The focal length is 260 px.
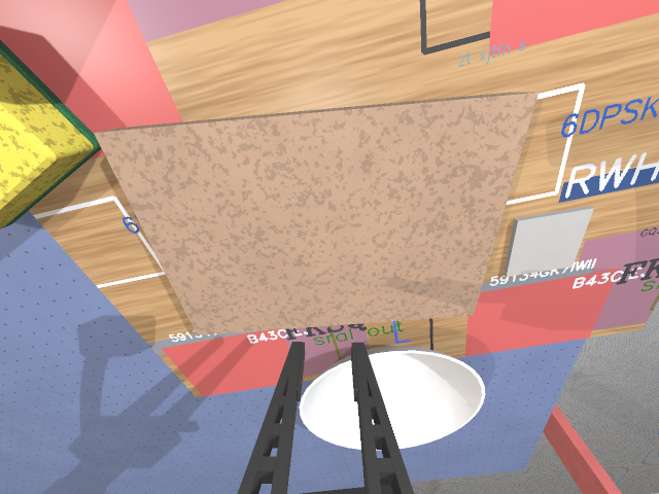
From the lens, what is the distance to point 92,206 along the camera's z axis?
16.2cm

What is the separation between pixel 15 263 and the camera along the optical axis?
0.185 m

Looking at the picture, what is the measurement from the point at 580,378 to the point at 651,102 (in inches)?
93.77

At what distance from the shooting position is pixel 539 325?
22.8 cm

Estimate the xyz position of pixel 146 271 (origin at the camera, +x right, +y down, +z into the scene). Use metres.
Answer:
(-0.132, 0.018, 0.189)

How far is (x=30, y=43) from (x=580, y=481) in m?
1.702

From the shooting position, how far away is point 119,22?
117mm

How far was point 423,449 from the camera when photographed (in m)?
0.354

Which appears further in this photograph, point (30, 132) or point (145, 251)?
point (145, 251)

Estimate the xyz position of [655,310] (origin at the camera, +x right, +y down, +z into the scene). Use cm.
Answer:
(176.7, 34.3, 141.1)

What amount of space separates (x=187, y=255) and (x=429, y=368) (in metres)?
0.233

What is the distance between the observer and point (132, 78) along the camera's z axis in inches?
5.06

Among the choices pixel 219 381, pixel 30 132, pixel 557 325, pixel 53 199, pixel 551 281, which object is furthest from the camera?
pixel 219 381

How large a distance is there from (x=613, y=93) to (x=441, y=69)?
0.093 meters

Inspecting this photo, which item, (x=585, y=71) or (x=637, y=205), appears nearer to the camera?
(x=585, y=71)

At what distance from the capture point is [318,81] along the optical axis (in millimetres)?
131

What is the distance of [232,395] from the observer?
0.910 feet
